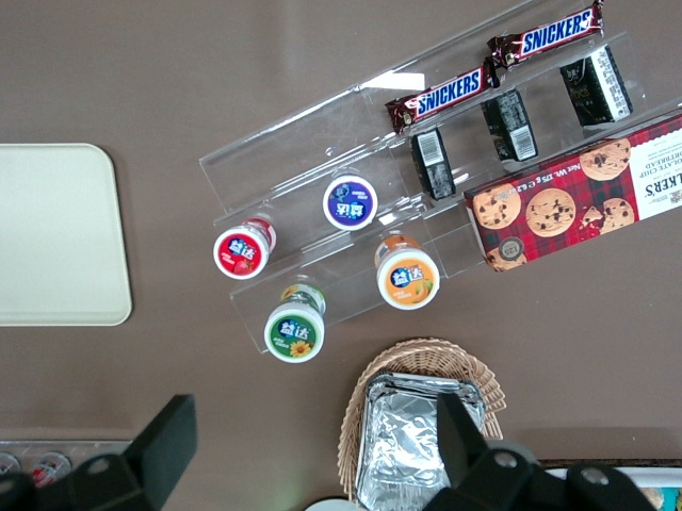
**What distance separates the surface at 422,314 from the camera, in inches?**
23.9 in

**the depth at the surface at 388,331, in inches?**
24.2 in

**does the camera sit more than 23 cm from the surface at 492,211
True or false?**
True

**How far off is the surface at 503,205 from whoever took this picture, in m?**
0.404 m

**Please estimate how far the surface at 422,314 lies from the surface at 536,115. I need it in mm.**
305 mm

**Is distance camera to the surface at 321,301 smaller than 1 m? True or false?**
True

